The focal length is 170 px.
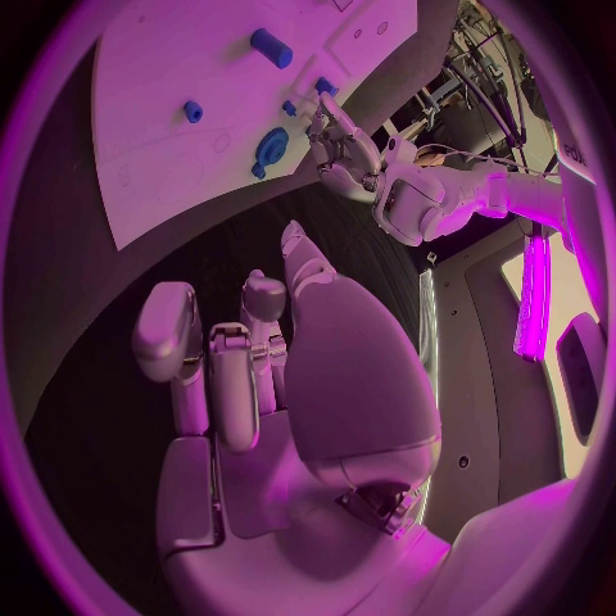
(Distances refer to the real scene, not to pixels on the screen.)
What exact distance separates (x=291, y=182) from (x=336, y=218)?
87.4 cm

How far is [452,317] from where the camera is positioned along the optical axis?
1.716 m

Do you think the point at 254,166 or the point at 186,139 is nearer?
the point at 186,139

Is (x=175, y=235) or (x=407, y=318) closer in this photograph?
(x=175, y=235)

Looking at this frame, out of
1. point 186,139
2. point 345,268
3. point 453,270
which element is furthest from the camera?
point 453,270

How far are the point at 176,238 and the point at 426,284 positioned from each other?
3.081 metres

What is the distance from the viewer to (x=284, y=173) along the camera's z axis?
36.4cm

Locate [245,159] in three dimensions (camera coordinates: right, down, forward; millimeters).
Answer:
(-90, -184, 224)

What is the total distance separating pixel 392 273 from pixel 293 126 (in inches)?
68.20

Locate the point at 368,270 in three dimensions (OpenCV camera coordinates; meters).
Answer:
(0.534, -0.242, 1.341)

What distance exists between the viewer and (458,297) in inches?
70.79

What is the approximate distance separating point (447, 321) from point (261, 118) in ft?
8.106

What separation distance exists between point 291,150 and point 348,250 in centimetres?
97.5

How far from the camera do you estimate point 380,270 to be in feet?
4.903

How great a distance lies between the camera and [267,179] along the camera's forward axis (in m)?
0.326

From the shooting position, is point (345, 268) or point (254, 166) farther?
point (345, 268)

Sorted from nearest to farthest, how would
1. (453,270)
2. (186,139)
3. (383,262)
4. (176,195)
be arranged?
(186,139)
(176,195)
(383,262)
(453,270)

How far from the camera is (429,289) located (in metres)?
2.289

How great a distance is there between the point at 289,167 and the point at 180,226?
10.37 inches

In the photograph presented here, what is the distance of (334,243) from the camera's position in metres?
1.114

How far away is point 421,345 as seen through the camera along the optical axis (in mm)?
1691

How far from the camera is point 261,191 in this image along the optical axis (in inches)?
14.39

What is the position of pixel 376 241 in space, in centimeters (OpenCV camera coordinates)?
(75.4, -53.9, 164.3)
